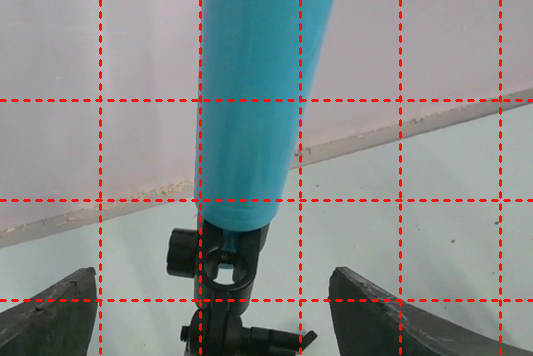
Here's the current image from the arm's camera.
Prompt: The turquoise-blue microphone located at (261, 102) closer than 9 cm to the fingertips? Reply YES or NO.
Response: YES.

